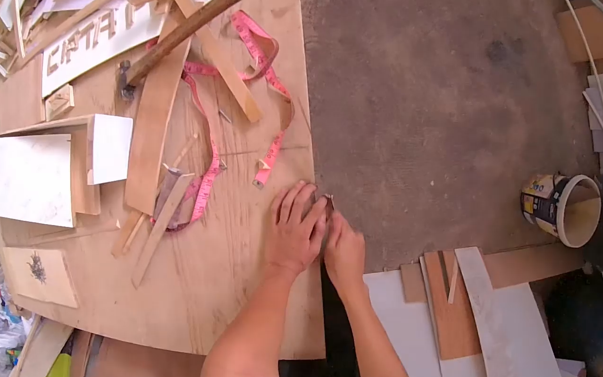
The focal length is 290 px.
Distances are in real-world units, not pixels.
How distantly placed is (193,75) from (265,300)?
40.7 cm

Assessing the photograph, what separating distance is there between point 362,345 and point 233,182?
35.3 centimetres

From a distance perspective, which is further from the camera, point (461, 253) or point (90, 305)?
point (461, 253)

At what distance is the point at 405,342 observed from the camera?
101.1cm

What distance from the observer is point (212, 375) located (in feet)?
0.68

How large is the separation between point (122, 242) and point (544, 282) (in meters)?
1.67

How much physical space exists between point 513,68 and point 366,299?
155.0 cm

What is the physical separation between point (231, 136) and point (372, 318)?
1.273 ft

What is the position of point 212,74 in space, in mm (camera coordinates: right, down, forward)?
(-160, -207, 479)

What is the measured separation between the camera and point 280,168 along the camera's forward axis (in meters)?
0.50

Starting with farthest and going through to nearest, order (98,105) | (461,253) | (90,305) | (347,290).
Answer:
(461,253) → (90,305) → (98,105) → (347,290)

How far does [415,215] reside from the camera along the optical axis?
126.1 centimetres

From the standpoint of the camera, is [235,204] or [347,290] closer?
[347,290]

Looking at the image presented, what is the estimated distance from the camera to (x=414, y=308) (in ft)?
3.65

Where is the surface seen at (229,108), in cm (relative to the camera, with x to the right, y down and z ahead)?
(-12.7, -14.2, 49.1)

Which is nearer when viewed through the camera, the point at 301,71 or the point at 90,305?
the point at 301,71

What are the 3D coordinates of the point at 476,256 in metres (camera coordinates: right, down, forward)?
(0.829, 0.313, 1.167)

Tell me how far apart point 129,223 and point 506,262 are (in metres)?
1.43

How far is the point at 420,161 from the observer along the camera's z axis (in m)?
1.27

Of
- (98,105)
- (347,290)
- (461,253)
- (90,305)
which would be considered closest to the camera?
(347,290)

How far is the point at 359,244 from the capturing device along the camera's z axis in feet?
1.55

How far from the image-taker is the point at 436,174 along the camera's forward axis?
125.8cm

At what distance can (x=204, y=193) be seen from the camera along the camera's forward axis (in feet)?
1.66
